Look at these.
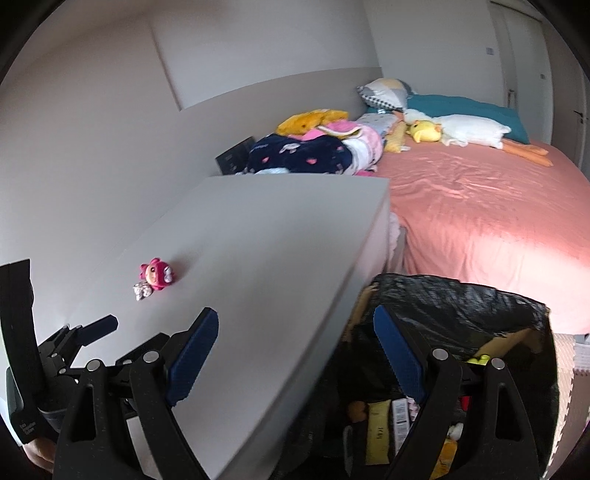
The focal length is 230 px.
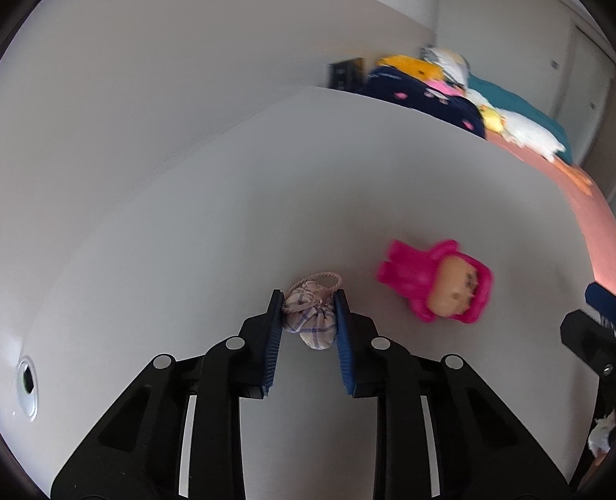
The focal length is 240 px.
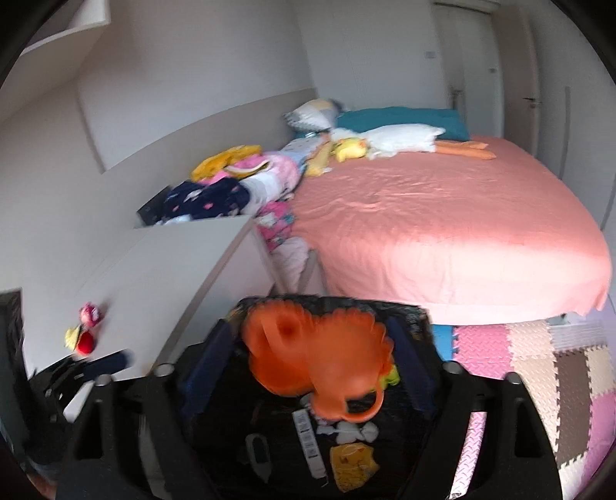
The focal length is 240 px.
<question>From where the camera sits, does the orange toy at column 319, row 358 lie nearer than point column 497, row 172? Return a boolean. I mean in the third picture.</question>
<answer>true</answer>
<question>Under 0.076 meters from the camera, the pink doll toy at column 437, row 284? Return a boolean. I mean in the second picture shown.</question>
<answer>false</answer>
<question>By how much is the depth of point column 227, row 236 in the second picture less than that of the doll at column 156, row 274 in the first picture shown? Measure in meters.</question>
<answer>0.102 meters</answer>
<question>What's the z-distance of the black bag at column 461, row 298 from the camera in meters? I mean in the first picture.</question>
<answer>0.262 meters</answer>
